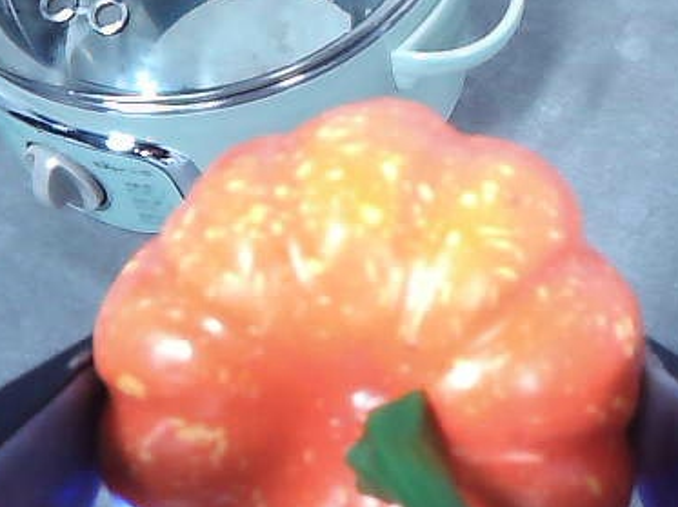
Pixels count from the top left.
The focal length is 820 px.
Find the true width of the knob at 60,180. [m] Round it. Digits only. 0.04
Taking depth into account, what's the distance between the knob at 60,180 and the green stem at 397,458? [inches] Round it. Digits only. 12
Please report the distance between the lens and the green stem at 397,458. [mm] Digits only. 88
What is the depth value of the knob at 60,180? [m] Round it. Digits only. 0.36
